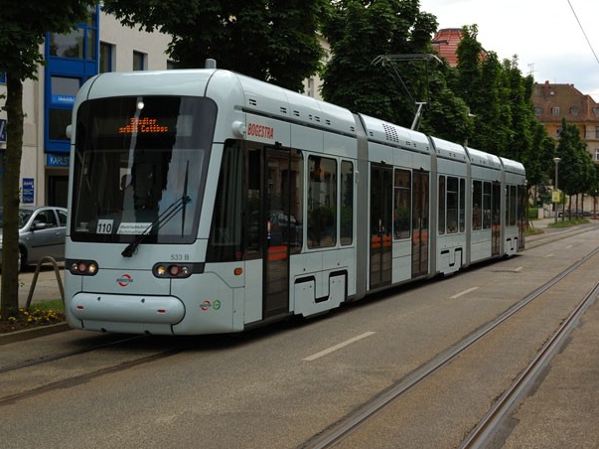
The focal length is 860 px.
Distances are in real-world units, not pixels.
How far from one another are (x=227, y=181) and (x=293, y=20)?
9.76 m

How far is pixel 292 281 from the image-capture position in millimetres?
11581

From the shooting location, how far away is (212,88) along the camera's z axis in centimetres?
992

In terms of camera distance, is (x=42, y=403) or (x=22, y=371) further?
(x=22, y=371)

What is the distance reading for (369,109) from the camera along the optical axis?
28720 millimetres

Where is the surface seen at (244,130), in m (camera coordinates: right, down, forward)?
(-0.64, -1.11, 10.15)

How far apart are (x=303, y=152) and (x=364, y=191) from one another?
2.84 meters

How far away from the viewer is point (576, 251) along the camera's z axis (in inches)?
1337

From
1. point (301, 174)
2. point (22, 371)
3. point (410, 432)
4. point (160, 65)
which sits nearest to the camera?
point (410, 432)

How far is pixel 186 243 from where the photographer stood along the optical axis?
957 centimetres

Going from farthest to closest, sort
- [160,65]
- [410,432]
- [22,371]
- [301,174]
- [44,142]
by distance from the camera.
1. [160,65]
2. [44,142]
3. [301,174]
4. [22,371]
5. [410,432]

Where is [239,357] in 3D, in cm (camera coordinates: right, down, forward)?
(-67, 150, 975)

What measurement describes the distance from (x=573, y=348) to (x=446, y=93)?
2572 cm

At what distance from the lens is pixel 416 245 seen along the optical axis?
1761 centimetres

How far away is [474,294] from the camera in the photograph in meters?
16.9

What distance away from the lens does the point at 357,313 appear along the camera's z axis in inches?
550

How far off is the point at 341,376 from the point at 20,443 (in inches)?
138

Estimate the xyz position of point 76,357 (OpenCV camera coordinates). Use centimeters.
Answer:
(-250, 149, 967)

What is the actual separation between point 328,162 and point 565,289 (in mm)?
7885

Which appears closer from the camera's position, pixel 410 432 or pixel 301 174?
pixel 410 432

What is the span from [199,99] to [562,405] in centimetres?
512

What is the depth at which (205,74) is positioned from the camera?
10122 mm

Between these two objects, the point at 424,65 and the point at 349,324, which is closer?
the point at 349,324
